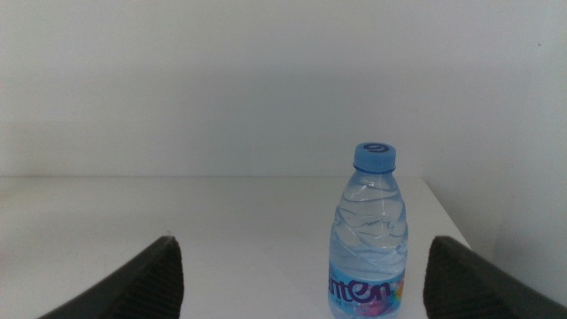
To reach the bottle, the hand has to go right.
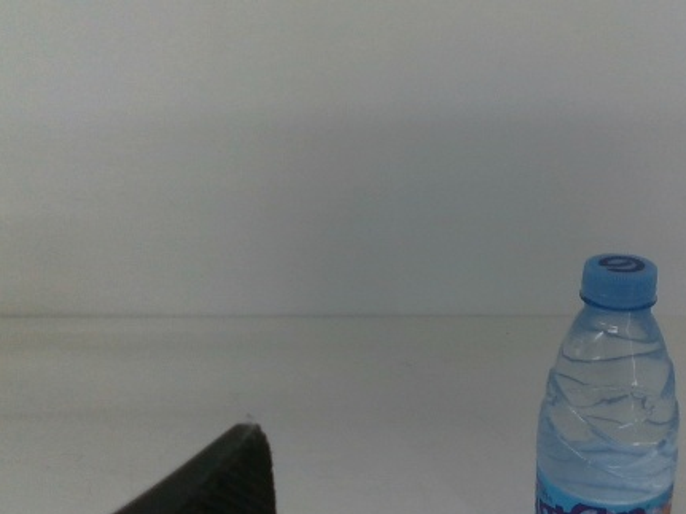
To reach the bottle, the hand has to go right.
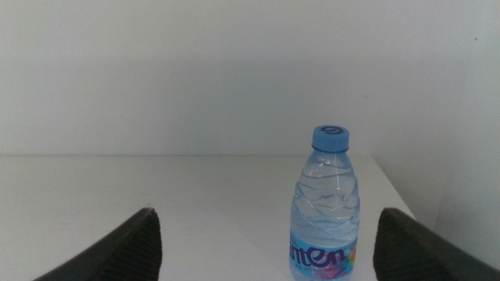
To reach the bottle, the hand has to go right.
